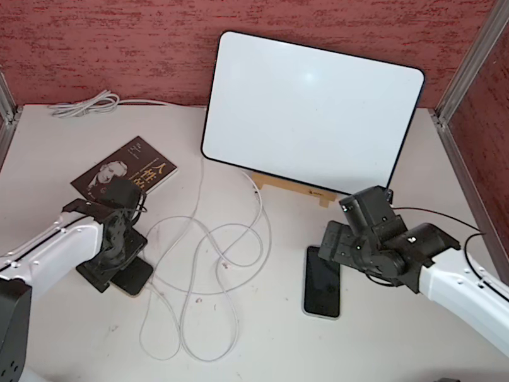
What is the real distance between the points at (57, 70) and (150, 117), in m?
0.27
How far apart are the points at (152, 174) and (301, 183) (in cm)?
34.2
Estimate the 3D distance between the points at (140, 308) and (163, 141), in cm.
42.5
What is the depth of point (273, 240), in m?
0.99
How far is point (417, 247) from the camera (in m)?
0.58
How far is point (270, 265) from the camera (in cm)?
94.9
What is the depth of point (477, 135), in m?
1.14
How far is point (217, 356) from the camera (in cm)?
83.0
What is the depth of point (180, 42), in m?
1.11
